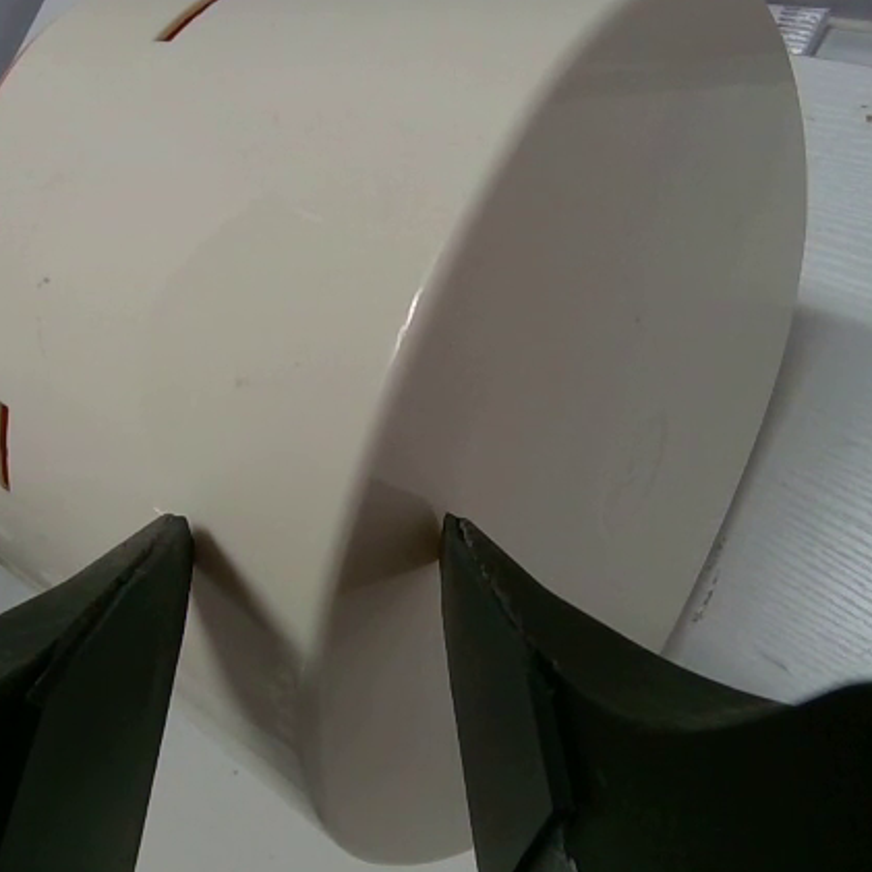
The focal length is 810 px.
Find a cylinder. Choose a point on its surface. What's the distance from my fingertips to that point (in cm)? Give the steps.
Where the fingertips would meet: pixel (316, 535), depth ≈ 14.9 cm
Cylinder: pixel (315, 262), depth ≈ 13.5 cm
Ahead = object depth − fingertip depth = 13.5 − 14.9 = -1.4 cm
Right of the fingertips ≈ 0.1 cm
Down from the fingertips ≈ -4.7 cm
Distance = √(ahead² + right² + down²) = √((-1.4)² + 0.1² + (-4.7)²) = 4.9 cm
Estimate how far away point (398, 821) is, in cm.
17.3
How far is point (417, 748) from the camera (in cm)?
16.6
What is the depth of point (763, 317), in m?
0.25
